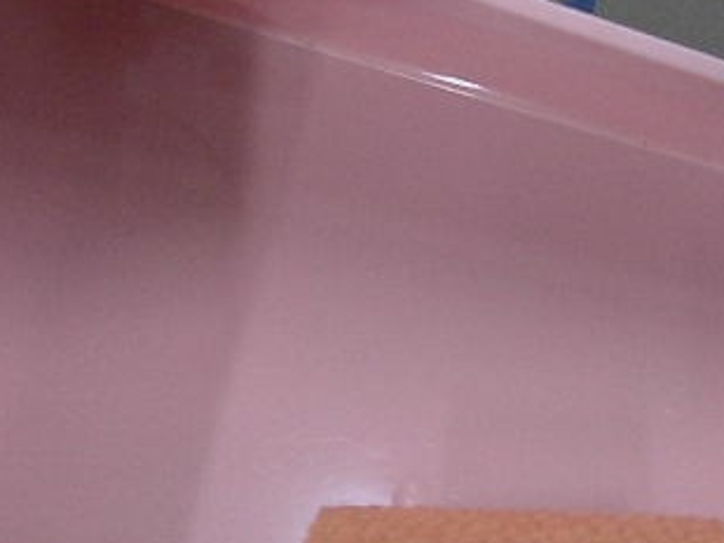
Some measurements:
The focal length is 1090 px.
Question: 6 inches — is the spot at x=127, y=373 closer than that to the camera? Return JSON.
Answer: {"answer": false}

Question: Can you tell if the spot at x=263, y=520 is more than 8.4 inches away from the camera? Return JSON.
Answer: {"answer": true}

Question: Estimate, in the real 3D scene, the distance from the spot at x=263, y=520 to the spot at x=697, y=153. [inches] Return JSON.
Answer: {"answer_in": 6.1}

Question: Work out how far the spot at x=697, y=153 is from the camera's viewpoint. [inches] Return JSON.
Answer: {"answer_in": 11.8}

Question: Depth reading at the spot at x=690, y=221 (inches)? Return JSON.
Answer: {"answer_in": 12.3}

